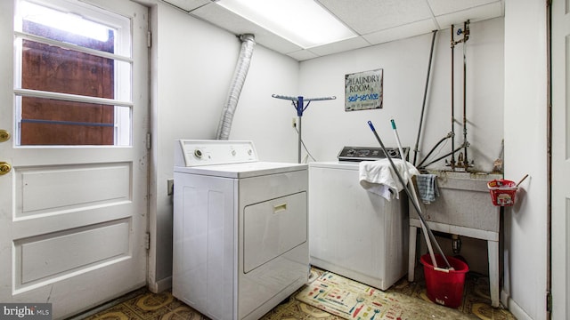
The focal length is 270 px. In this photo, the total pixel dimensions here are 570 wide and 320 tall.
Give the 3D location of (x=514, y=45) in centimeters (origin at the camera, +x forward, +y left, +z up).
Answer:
(180, -152, 76)

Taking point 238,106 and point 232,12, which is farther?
point 238,106

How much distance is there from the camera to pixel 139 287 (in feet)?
6.88

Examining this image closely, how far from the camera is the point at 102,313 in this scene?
181 cm

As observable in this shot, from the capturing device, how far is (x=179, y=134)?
7.20ft

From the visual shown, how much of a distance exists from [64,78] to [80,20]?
0.41 metres

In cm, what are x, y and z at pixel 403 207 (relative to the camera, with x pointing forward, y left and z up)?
(240, -105, -42)

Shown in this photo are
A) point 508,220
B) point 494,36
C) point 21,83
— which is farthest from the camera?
point 494,36

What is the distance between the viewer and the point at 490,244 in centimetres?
197

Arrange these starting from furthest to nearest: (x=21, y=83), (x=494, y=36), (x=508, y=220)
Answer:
(x=494, y=36) > (x=508, y=220) > (x=21, y=83)

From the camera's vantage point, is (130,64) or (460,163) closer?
(130,64)

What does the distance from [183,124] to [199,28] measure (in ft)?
2.78

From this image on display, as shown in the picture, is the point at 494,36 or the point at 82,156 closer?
the point at 82,156

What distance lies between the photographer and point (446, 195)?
2.13m

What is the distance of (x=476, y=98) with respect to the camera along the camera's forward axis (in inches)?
94.0

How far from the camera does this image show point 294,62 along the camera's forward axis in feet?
11.2

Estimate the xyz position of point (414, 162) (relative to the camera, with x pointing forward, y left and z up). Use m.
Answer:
(2.69, -1.28, -0.02)

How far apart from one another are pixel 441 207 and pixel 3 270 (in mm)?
2887

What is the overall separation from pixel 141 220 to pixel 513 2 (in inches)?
119

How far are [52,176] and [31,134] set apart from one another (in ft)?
0.88

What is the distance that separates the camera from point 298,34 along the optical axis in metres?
2.77

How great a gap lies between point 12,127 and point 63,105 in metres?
0.29

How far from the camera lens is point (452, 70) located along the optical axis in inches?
97.3
